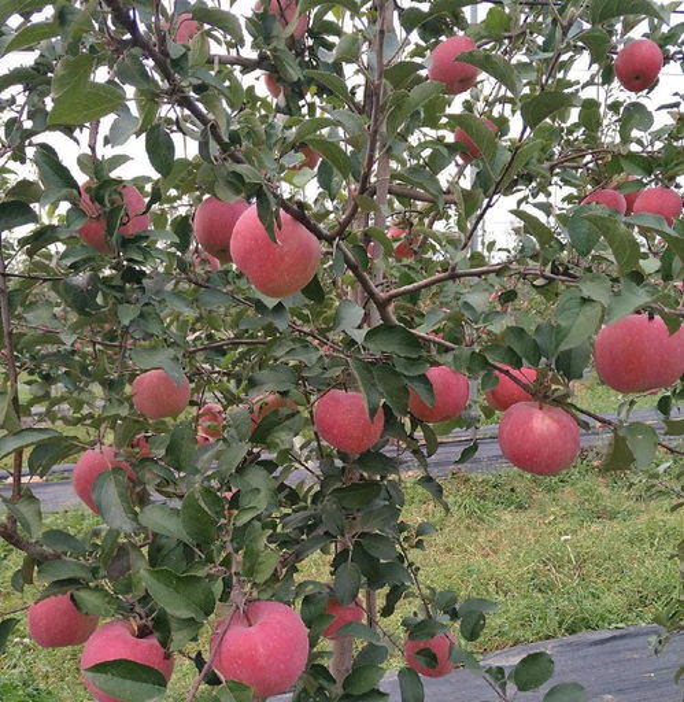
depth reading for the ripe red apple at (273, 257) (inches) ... 43
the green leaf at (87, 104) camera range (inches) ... 39
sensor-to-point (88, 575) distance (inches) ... 44
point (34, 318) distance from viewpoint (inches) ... 51
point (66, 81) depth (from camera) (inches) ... 38
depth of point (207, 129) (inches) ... 40
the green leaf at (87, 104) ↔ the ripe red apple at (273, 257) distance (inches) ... 9
